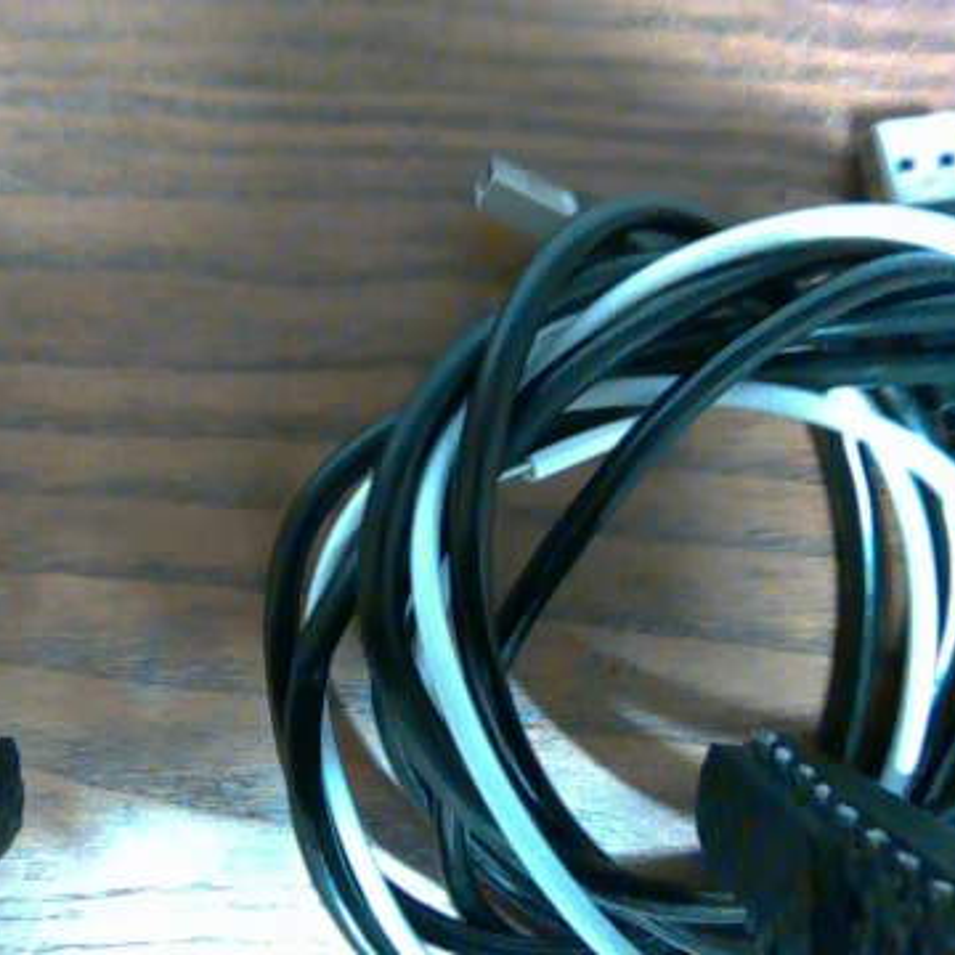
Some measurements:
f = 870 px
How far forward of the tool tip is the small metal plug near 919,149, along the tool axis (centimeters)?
5.7

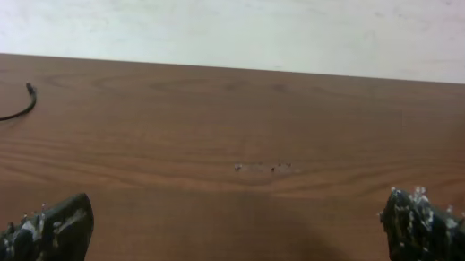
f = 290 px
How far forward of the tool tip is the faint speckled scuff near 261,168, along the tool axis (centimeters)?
23.0

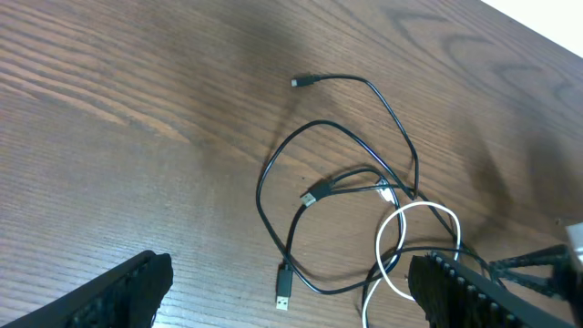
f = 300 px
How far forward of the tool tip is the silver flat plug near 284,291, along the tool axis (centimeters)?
14.9

